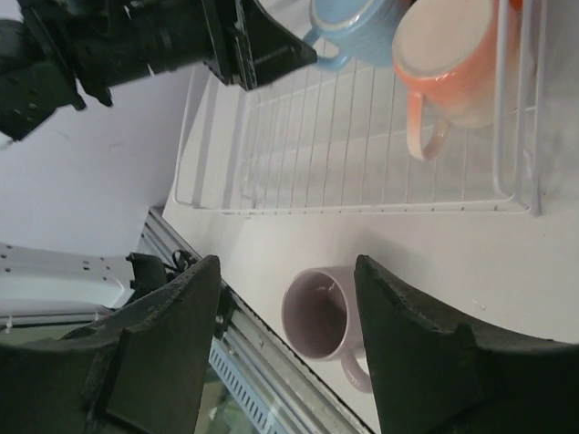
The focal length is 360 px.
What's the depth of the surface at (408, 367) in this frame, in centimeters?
roughly 8.4 cm
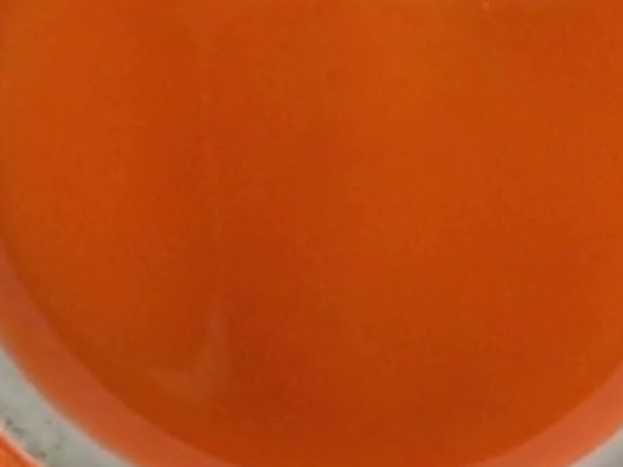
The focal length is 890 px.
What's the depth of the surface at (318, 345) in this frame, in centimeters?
roughly 7.8 cm
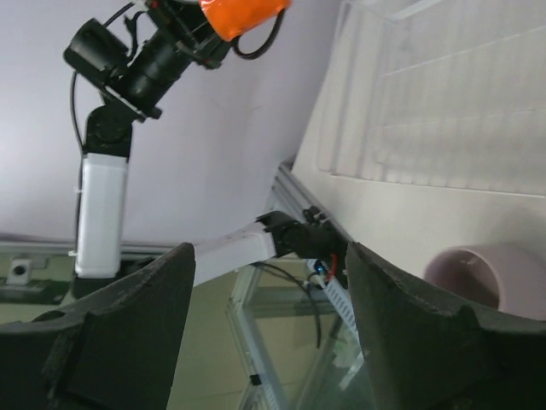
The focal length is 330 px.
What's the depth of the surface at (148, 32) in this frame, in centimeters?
roughly 64.2 cm
